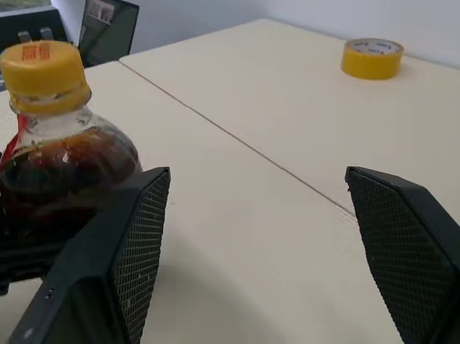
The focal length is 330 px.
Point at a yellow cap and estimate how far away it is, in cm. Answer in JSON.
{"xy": [43, 72], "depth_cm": 12.2}
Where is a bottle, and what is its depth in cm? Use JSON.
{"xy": [67, 156], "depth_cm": 14.4}
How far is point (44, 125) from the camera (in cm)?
13.8
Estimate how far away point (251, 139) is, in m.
0.390
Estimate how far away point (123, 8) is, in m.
0.852
